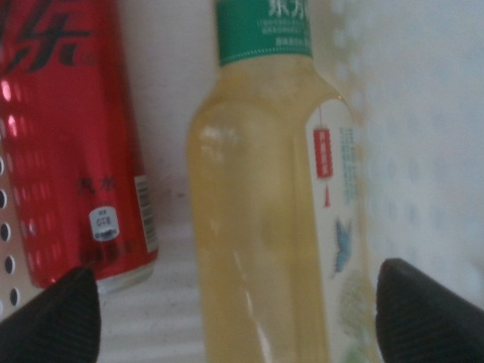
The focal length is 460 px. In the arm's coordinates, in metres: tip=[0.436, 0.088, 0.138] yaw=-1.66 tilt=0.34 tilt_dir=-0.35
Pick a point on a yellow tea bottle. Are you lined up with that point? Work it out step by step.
Yellow tea bottle: at (271, 202)
Spot straight below the gripper: (222, 263)
Offset right in the picture: about 0.017 m
Offset up in the picture: about 0.022 m
Picture right, in the arm's axes = (cos(yaw), sin(yaw)) = (cos(-1.66), sin(-1.66)) = (-0.089, -0.996)
Picture up, in the arm's axes = (-sin(yaw), cos(yaw)) = (0.996, -0.089)
Move = offset right * picture right + offset up * picture up = 0.017 * (-0.089, -0.996) + 0.022 * (0.996, -0.089) = (0.020, -0.019) m
Goal = tip + move = (0.436, 0.088) + (0.020, -0.019) = (0.456, 0.069) m
Distance to move = sqrt(0.020^2 + (-0.019)^2) = 0.028 m
Lined up (within 0.02 m)? 0.028 >= 0.02, so no
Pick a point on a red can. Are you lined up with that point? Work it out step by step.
Red can: at (71, 141)
Spot straight below the gripper: (222, 263)
Offset right in the picture: about -0.054 m
Offset up in the picture: about 0.045 m
Picture right, in the arm's axes = (cos(yaw), sin(yaw)) = (cos(-1.66), sin(-1.66)) = (-0.089, -0.996)
Picture up, in the arm's axes = (-sin(yaw), cos(yaw)) = (0.996, -0.089)
Move = offset right * picture right + offset up * picture up = -0.054 * (-0.089, -0.996) + 0.045 * (0.996, -0.089) = (0.050, 0.050) m
Goal = tip + move = (0.436, 0.088) + (0.050, 0.050) = (0.486, 0.138) m
Distance to move = sqrt(0.050^2 + 0.050^2) = 0.071 m
Lined up (within 0.02 m)? 0.071 >= 0.02, so no
